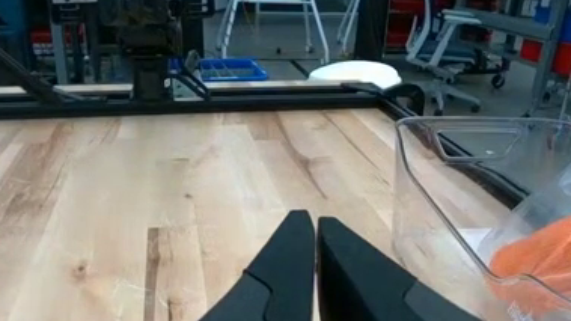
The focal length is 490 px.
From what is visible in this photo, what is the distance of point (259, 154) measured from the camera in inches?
23.56

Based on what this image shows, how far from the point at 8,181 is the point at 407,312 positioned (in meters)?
0.536

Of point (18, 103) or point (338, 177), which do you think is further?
point (18, 103)

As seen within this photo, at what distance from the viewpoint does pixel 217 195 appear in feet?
1.629

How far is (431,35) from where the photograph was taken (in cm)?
358.1

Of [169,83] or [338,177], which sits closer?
[338,177]

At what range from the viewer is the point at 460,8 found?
3.794 metres

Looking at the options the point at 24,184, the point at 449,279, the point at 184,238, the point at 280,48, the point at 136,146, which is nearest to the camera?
the point at 449,279

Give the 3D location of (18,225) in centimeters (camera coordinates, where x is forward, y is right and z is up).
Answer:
(42.8, -24.0, -5.8)

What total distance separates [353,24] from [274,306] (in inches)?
195.18

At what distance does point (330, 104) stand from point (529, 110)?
311.0 centimetres

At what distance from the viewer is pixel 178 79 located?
74.0 centimetres

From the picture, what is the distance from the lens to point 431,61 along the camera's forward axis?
11.352 ft

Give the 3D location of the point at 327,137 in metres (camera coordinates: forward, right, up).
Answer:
(0.657, 0.056, 0.031)

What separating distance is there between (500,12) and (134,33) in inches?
144.85

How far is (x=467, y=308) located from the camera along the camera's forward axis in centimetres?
35.4

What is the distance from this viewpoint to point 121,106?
0.701m

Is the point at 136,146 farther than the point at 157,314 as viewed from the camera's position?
Yes

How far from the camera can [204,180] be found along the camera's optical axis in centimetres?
52.7

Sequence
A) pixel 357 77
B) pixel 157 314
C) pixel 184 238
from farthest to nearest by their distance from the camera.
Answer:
pixel 357 77
pixel 184 238
pixel 157 314

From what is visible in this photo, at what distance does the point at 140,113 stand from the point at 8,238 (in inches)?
13.11

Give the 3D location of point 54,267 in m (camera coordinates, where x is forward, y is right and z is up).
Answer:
(0.374, -0.180, -0.084)

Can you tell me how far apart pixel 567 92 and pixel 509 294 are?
3.244 m
